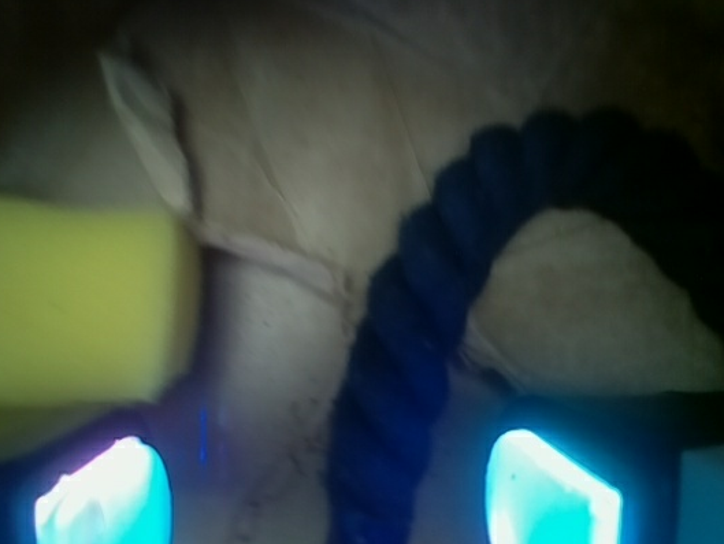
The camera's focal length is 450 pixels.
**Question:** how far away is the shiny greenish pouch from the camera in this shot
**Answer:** Can't see any shiny greenish pouch.

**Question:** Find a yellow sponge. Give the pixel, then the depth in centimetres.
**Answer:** (x=30, y=295), 5.5 centimeters

